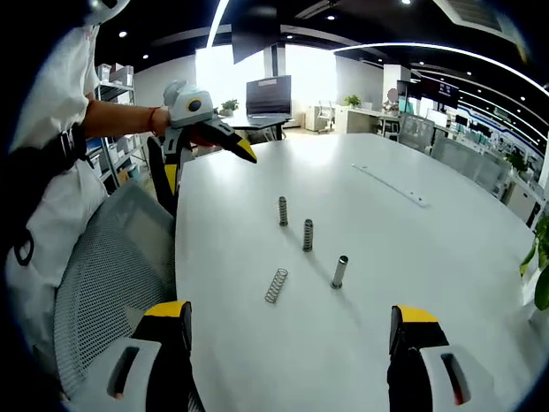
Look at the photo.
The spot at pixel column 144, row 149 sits 116 inches from the camera.
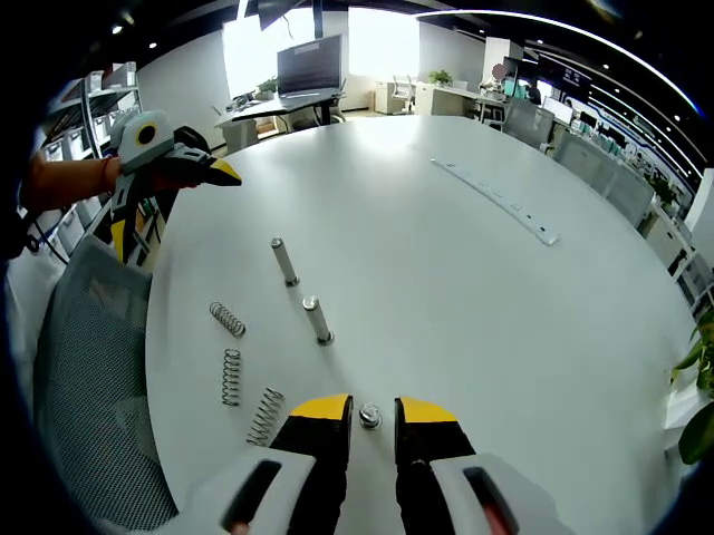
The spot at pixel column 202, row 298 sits 9 inches from the camera.
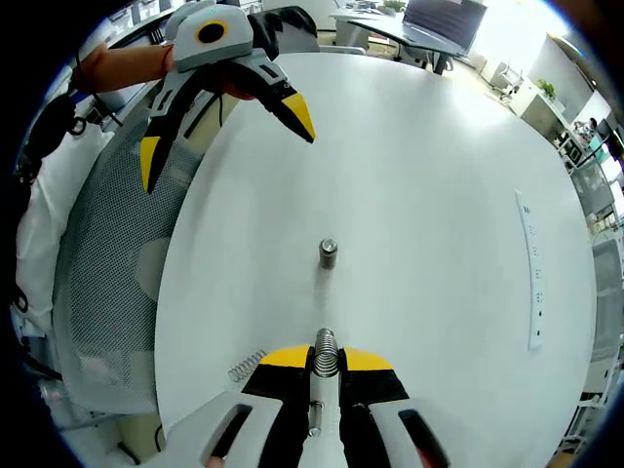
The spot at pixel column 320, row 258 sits 9 inches from the camera.
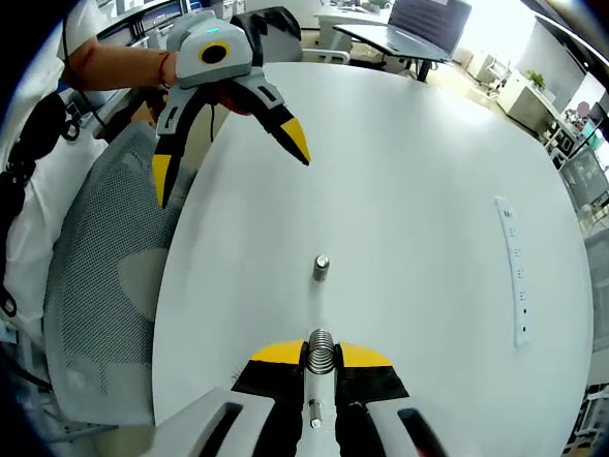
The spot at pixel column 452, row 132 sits 16 inches from the camera.
